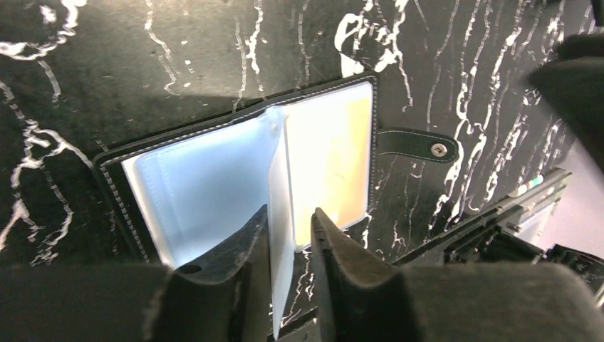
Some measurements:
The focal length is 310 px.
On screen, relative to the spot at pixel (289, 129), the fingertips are lower.
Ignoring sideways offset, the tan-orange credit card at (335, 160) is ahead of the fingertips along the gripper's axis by 4 cm.
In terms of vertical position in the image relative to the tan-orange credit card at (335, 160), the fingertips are further down.
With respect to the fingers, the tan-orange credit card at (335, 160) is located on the right.
